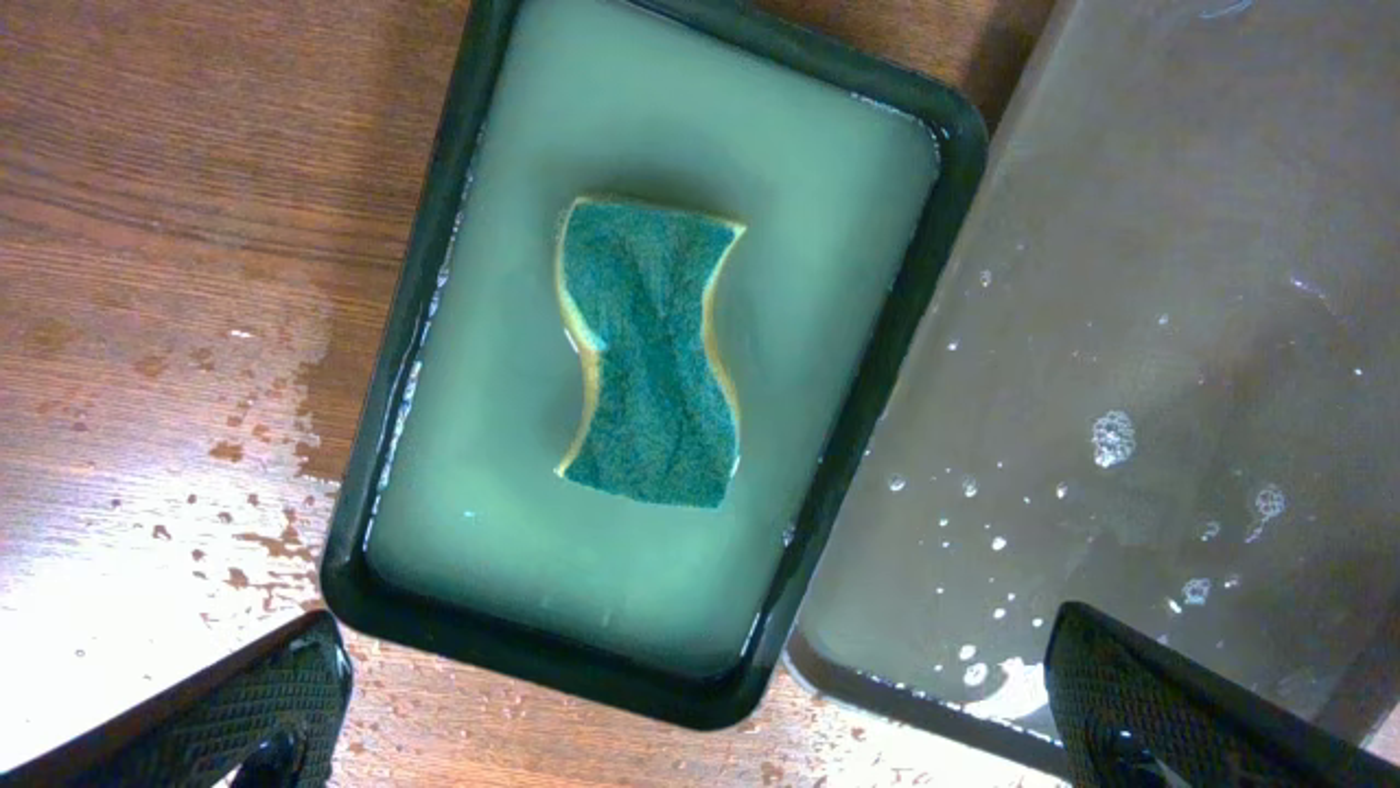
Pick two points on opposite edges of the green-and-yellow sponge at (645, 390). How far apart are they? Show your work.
Actual size ≈ 11.4 cm
Edges: (643, 500), (651, 207)
Apparent size = √((651 - 643)² + (500 - 207)²) = 293 px
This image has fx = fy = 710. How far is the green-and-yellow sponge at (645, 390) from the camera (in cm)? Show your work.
Distance from the camera = focal length · actual size / apparent size = 710 · 11.4 / 293 = 27.6 cm
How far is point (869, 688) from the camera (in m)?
0.34
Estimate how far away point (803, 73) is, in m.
0.28
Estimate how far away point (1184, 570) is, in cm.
33.6
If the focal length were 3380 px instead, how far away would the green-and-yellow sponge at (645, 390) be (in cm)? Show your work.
Distance from the camera = focal length · actual size / apparent size = 3380 · 11.4 / 293 = 131.5 cm
